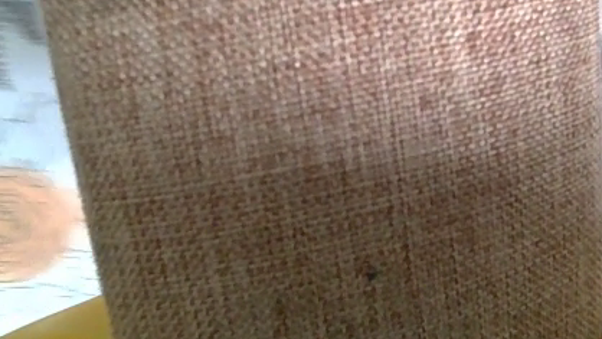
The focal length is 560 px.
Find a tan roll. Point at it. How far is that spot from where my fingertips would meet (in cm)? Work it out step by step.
Where the fingertips would meet: pixel (384, 306), depth ≈ 9.4 cm
Tan roll: pixel (326, 114), depth ≈ 5.2 cm
Ahead = object depth − fingertip depth = 5.2 − 9.4 = -4.2 cm
Right of the fingertips ≈ -0.6 cm
Down from the fingertips ≈ -3.3 cm
Straight-line distance = √(ahead² + right² + down²) = √((-4.2)² + (-0.6)² + (-3.3)²) = 5.4 cm
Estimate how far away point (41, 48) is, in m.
0.189
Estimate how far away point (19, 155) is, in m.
0.187
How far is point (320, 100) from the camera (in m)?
0.052
